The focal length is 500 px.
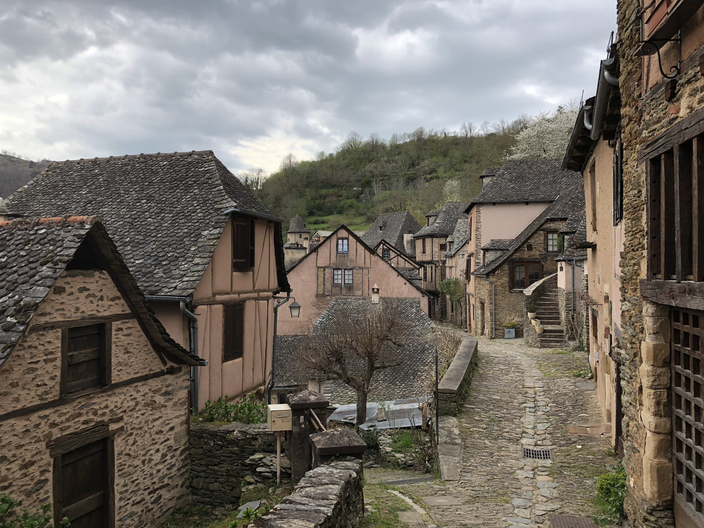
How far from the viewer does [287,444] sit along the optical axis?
7758mm

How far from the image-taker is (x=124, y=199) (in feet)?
41.8

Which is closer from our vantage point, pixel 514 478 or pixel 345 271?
pixel 514 478

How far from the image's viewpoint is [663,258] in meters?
4.91

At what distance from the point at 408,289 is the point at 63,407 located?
74.8 feet

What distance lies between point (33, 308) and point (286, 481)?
168 inches

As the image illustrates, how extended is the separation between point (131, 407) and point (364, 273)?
71.0 ft

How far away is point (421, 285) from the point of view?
47686mm

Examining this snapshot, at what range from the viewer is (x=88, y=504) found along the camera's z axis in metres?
7.23

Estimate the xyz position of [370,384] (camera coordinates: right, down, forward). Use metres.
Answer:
(0.77, 4.88, 20.52)

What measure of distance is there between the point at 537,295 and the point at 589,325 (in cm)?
919

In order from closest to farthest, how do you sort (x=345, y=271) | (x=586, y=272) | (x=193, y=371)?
(x=193, y=371)
(x=586, y=272)
(x=345, y=271)

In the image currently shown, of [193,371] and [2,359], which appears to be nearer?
[2,359]

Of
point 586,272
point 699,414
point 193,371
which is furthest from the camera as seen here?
point 586,272

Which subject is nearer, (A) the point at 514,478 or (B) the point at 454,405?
(A) the point at 514,478

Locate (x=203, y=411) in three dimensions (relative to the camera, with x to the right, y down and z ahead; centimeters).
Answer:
(-298, 297, 1012)

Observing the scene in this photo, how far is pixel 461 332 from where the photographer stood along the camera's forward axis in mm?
32718

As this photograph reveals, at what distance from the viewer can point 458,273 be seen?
4009 cm

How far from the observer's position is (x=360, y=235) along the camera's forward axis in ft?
201

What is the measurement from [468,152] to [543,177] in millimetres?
49849

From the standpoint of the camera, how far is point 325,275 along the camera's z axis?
97.3 feet

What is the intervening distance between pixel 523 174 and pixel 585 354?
14.9 m

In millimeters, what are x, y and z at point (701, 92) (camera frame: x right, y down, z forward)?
(2855, -1406, 4124)
